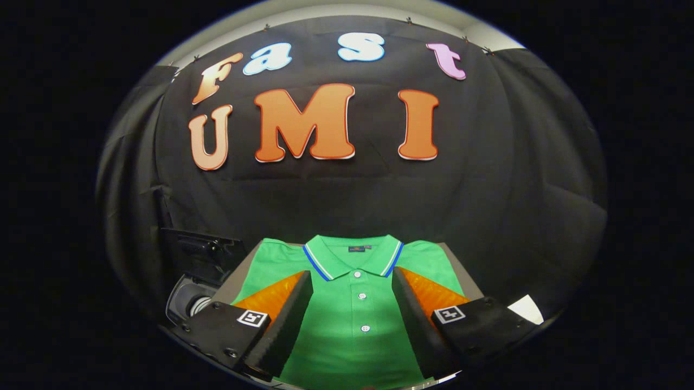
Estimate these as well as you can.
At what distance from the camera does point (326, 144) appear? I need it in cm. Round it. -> 57 cm
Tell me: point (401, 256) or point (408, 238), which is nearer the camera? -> point (401, 256)
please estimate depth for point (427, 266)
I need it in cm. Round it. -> 24 cm
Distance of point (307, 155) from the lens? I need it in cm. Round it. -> 59 cm
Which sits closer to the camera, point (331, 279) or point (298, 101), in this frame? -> point (331, 279)
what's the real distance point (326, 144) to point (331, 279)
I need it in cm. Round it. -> 50 cm
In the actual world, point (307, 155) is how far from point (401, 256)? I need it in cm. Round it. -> 49 cm
